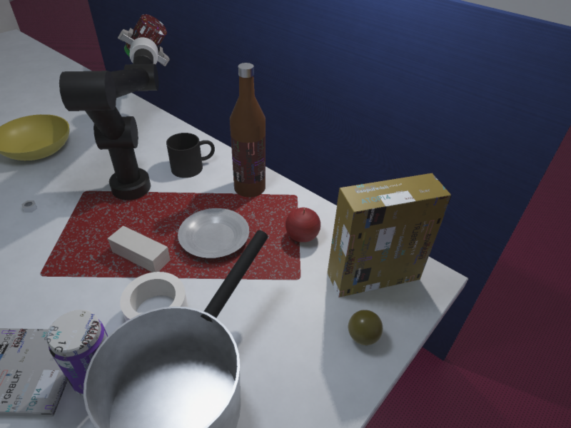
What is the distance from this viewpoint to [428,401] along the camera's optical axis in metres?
1.44

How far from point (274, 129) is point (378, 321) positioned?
0.97 metres

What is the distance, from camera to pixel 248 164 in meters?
0.95

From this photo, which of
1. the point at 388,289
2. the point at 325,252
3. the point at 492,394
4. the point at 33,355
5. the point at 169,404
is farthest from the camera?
the point at 492,394

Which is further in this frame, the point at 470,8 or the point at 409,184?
the point at 470,8

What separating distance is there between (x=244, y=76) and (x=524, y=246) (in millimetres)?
1700

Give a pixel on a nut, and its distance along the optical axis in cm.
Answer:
(29, 206), 95.2 cm

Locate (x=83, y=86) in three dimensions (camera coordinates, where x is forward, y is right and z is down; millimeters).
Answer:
(728, -339, -214)

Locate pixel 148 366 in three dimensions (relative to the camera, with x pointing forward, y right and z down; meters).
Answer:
(0.694, -0.220, 0.244)

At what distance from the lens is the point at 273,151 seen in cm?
160.1

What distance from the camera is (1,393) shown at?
0.65 metres

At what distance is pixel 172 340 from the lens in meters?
0.70

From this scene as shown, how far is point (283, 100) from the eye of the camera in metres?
1.43

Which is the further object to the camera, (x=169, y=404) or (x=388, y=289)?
(x=388, y=289)

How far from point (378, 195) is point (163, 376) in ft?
1.46

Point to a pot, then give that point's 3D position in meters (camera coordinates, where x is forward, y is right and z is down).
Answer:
[170,365], at (0.696, -0.184, 0.243)

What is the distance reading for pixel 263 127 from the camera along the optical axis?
0.92 meters

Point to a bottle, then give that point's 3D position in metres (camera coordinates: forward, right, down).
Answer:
(248, 138), at (0.908, -0.078, -0.159)

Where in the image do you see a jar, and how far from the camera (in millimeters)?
(75, 344), 581 millimeters

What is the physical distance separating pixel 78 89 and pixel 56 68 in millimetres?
938

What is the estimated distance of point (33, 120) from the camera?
1.16 meters
